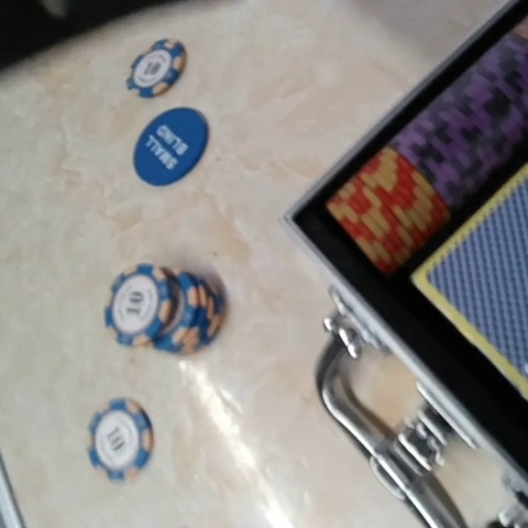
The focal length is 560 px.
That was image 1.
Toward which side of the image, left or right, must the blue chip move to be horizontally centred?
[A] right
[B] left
[A] right
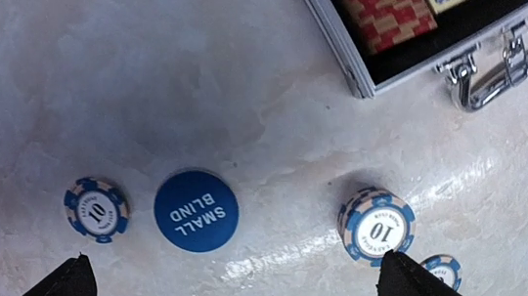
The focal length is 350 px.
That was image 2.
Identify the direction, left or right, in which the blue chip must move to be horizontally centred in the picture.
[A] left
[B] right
[B] right
